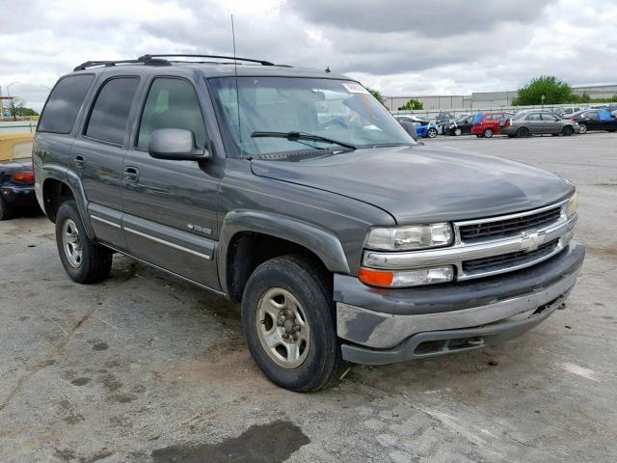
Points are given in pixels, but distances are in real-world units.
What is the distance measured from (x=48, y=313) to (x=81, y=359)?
3.71 ft

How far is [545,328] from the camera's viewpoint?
4469 mm

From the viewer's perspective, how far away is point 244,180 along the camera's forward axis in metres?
3.65

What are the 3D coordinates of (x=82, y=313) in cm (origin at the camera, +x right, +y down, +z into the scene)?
(-186, 67, 511)

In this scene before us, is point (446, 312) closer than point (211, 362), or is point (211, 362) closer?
point (446, 312)

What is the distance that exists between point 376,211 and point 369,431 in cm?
112

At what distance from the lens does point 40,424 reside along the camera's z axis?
129 inches

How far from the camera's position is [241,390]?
3.63 meters

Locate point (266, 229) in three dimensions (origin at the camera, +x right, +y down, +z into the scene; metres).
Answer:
(-0.23, -0.01, 3.45)

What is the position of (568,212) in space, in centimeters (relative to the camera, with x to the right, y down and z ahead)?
(160, -12, 381)

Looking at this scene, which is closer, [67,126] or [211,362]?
[211,362]

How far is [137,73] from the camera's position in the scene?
4.86m

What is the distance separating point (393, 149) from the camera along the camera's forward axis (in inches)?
166

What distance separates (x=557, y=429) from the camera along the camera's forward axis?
3127 mm

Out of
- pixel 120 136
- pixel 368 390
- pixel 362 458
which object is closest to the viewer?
pixel 362 458

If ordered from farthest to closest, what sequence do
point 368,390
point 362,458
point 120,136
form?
1. point 120,136
2. point 368,390
3. point 362,458

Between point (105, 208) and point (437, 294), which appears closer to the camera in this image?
point (437, 294)

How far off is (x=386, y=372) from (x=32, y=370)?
2.25 m

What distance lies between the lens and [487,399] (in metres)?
3.45

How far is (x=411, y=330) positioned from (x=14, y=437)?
208cm

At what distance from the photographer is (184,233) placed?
4.16 m

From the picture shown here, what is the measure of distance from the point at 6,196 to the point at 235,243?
22.0 ft

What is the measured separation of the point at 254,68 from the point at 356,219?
1.94 m
